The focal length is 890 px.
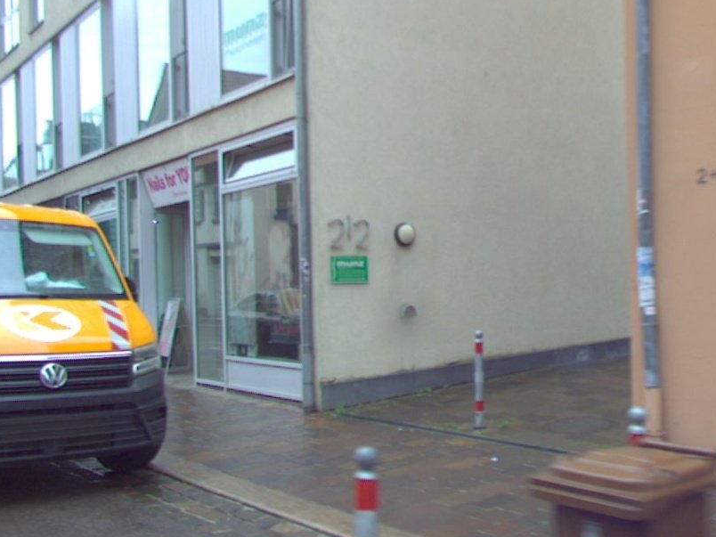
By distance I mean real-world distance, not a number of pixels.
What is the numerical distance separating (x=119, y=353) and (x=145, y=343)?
0.26m

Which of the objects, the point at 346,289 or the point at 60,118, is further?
the point at 60,118

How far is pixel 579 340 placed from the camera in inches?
468

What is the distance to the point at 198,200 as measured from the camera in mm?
13082

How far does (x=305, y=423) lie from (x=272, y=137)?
326 centimetres

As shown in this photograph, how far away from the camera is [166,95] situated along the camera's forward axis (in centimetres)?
1357

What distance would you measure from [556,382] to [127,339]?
6.34m

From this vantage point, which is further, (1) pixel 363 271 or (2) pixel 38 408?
(1) pixel 363 271

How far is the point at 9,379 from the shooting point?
652cm

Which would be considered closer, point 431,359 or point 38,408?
point 38,408

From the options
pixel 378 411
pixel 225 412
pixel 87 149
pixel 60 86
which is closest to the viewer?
pixel 378 411

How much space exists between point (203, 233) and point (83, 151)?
5765mm

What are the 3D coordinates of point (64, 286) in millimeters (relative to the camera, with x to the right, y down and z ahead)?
(-2429, 152, 7986)

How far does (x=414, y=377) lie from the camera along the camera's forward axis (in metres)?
10.4

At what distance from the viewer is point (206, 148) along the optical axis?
1233cm

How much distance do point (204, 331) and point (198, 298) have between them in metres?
0.46

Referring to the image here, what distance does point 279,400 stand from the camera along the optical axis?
10689mm

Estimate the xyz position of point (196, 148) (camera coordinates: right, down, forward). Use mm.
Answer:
(-2136, -1588, 12596)

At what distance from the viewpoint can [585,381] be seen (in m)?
12.0

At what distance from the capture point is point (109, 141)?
53.4 feet

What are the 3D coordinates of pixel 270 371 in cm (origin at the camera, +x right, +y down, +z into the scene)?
(-101, 120, 1089)

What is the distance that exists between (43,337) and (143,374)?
29.9 inches

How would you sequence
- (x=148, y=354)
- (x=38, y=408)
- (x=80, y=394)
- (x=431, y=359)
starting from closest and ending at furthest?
(x=38, y=408) → (x=80, y=394) → (x=148, y=354) → (x=431, y=359)
